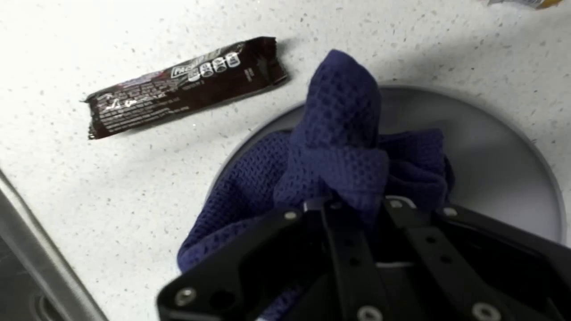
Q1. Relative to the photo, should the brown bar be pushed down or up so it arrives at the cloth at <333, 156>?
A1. down

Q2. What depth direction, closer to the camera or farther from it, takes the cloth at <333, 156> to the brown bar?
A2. farther

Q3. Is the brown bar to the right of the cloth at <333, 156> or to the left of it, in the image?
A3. left

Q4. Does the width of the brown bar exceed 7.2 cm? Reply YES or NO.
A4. NO

